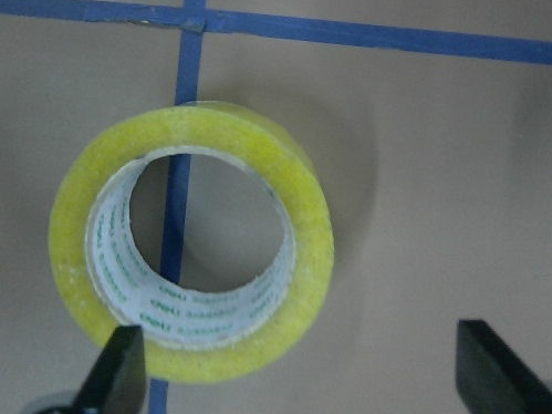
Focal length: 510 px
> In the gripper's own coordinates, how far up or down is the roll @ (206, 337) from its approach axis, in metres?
down by 0.023
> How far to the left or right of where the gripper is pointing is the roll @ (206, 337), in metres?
left by 0.034
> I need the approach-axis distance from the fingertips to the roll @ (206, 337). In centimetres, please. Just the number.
4.5
